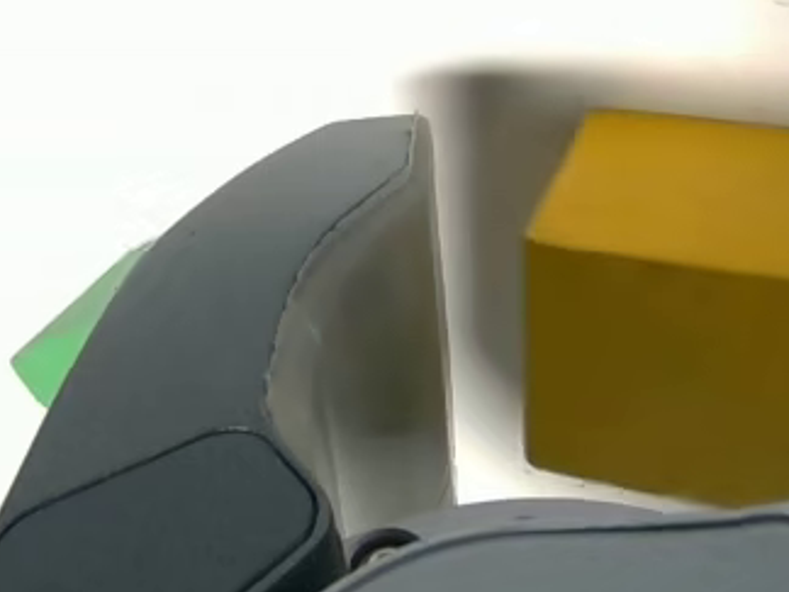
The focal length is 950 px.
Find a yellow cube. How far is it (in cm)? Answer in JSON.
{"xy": [697, 249], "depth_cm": 10.9}
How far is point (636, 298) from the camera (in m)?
0.111
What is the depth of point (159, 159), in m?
0.190
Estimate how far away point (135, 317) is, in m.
0.088
